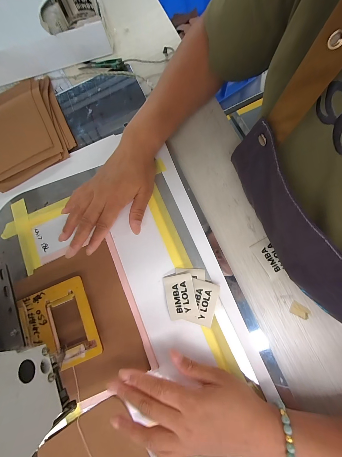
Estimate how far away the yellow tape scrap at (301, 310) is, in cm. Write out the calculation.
Endpoints: (290, 305), (308, 316)
True size ≈ 2.9 cm
Size in pixels = √((308 − 290)² + (316 − 305)²) = 21 px
Focal length ≈ 200 px
Distance from the camera = focal length × true size / size in pixels = 200 × 2.9 / 21 = 27.6 cm
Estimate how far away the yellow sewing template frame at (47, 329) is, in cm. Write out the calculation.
Endpoints: (46, 288), (71, 367)
True size ≈ 11.1 cm
Size in pixels = √((71 − 46)² + (367 − 288)²) = 83 px
Distance from the camera = focal length × true size / size in pixels = 200 × 11.1 / 83 = 26.7 cm
